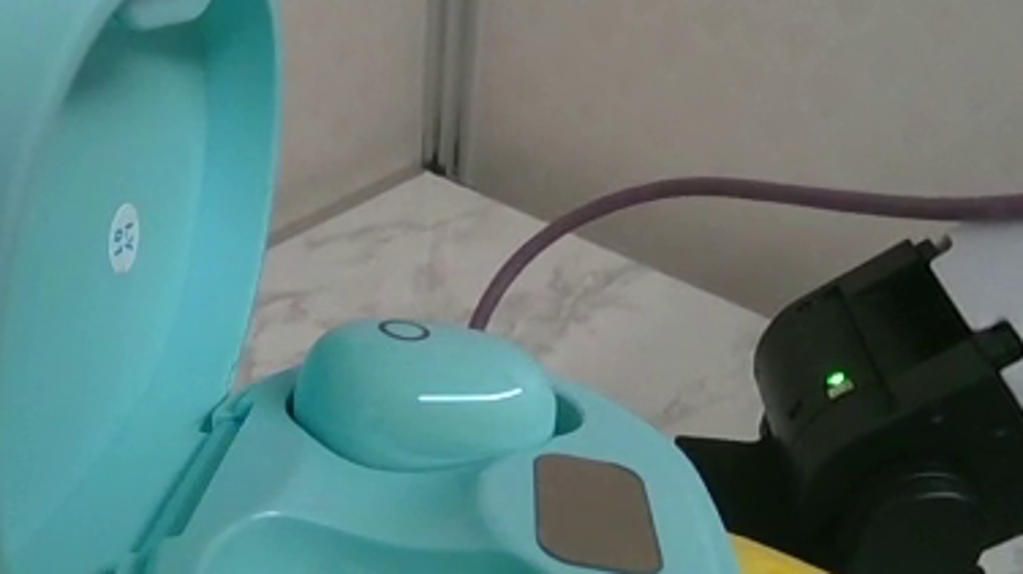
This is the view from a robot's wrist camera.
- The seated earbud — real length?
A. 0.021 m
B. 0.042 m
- A
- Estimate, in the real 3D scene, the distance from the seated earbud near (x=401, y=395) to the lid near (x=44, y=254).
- 0.027 m
